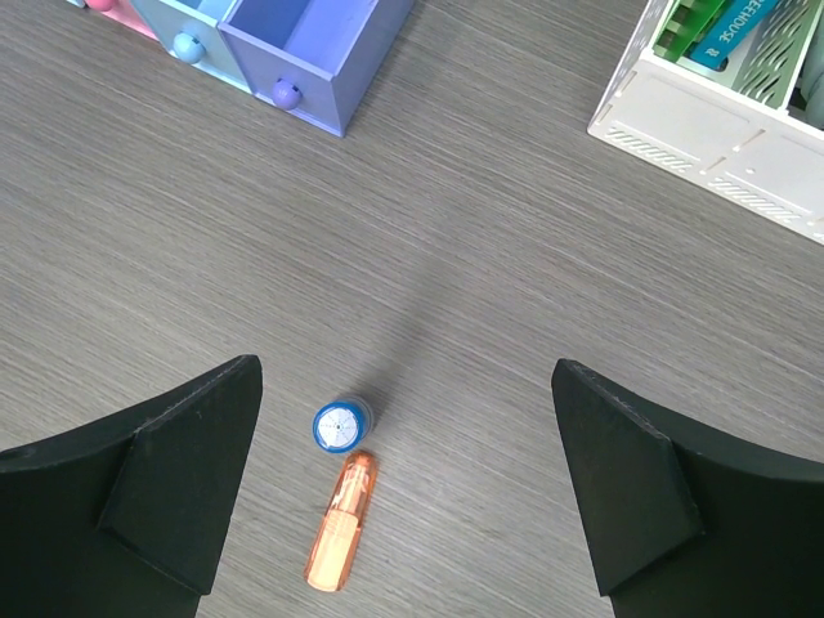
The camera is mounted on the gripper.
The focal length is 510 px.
To reach the orange marker at 340,537, the hand has to go left.
The off-center distance of the purple-blue bin at 322,37 from the gripper centerline is 0.066 meters left.
The forward offset of the purple-blue bin at 322,37 from the gripper's fingertips along the tool axis is 0.307 meters.
Ignoring sideways offset, the orange marker at 340,537 is ahead of the fingertips along the gripper's axis by 0.009 meters.
